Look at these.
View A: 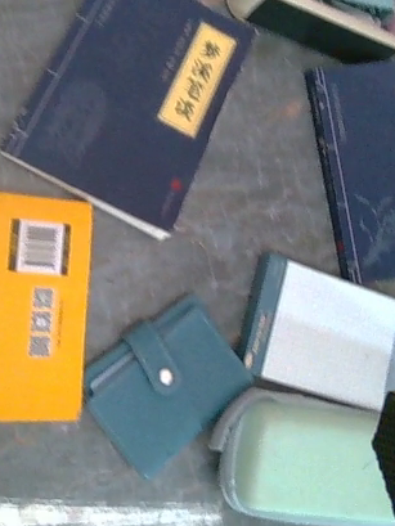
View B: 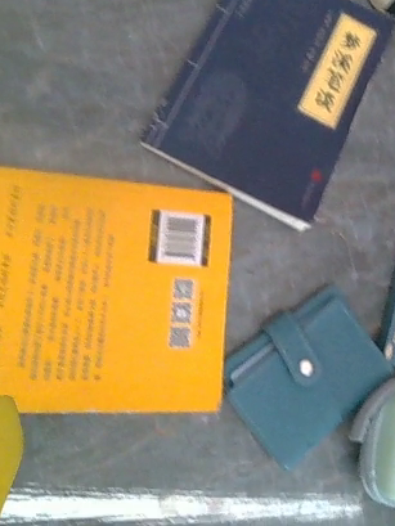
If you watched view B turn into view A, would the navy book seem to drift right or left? left
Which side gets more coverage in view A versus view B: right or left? right
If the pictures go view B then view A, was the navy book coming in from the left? no
